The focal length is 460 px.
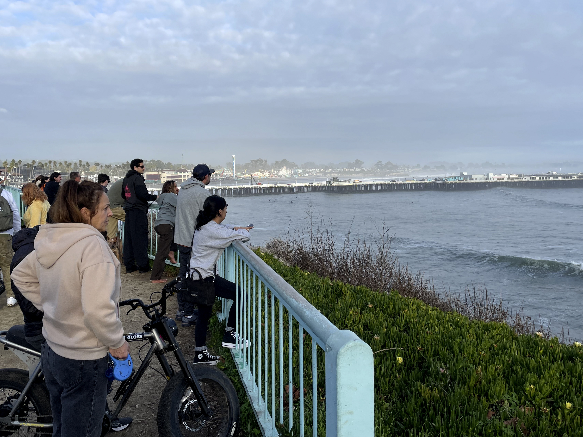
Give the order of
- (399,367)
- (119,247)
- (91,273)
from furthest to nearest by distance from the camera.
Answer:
(119,247), (399,367), (91,273)

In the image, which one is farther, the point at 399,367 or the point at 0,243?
the point at 0,243

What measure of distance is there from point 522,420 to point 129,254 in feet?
23.0

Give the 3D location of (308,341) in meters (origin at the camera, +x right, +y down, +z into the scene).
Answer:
(0.19, 1.41, 5.23)

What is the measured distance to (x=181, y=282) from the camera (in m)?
4.41

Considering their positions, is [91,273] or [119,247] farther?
[119,247]

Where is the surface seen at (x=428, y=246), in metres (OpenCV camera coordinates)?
(11.00, 2.25, 36.98)

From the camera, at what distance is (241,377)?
4.01 m

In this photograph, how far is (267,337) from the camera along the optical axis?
4.27 metres

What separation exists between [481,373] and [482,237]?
4446cm

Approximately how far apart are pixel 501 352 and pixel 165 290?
3443mm

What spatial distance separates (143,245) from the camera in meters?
8.30

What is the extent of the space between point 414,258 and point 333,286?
80.6ft

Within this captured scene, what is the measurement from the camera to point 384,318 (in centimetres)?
570

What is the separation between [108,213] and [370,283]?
1013cm

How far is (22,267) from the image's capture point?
2.48 m

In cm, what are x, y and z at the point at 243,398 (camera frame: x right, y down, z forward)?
(-41, 155, 390)

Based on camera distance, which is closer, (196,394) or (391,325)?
(196,394)

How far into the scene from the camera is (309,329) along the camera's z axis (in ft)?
6.56

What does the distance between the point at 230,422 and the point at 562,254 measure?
126ft

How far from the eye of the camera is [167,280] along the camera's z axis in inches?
313

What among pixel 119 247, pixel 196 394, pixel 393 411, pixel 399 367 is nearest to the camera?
pixel 196 394

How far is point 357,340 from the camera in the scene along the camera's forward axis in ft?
5.08
